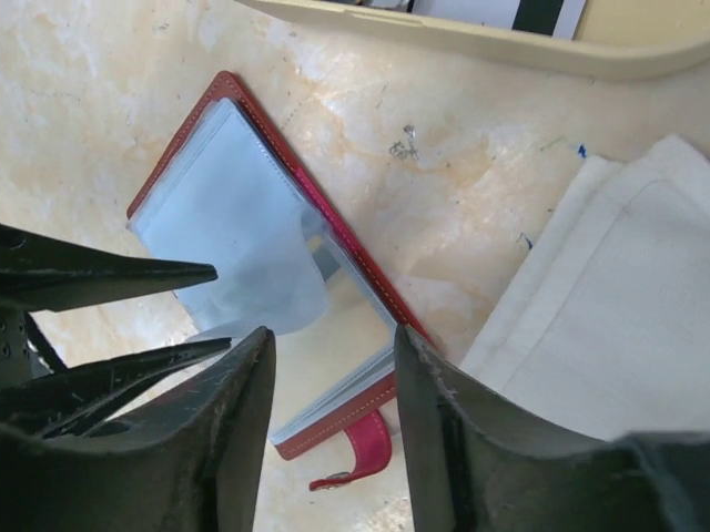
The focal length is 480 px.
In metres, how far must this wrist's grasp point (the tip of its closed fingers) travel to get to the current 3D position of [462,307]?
0.06

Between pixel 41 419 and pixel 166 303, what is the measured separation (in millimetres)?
128

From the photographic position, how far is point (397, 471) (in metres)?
0.09

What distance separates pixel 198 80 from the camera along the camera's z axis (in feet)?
0.74

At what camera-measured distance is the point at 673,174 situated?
13.6 centimetres

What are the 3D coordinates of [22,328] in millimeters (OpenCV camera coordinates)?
(-134, 25, 189)

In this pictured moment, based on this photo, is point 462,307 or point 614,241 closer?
point 614,241

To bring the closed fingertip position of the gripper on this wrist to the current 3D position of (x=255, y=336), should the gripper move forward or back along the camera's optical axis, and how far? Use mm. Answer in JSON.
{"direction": "back", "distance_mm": 19}

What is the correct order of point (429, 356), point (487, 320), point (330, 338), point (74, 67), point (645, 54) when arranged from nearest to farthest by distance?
point (429, 356) → point (645, 54) → point (487, 320) → point (330, 338) → point (74, 67)

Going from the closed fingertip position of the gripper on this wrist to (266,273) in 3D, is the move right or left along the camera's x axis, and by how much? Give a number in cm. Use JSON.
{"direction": "left", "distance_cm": 3.3}

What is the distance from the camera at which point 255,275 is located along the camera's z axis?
0.22 metres

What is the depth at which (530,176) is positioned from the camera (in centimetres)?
16.4

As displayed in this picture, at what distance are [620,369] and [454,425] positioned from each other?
0.332 ft

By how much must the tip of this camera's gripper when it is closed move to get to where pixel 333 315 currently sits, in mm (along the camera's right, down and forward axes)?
(-3, -1, 53)

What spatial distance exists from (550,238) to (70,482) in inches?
6.13

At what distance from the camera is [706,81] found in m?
0.14

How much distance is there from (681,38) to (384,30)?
0.302ft

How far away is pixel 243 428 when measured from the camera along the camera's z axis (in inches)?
2.89

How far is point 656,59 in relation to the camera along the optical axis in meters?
0.14

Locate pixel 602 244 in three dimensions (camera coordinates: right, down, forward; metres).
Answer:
(0.078, -0.007, 0.152)

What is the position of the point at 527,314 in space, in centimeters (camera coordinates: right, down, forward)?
(5.9, 1.6, 16.4)

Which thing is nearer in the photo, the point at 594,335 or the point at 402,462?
the point at 402,462

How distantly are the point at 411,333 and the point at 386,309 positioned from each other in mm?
51

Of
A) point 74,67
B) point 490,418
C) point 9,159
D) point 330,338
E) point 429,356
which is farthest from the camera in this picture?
point 9,159

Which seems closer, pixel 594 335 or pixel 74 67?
pixel 594 335

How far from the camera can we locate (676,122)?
0.14 m

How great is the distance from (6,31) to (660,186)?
1.183ft
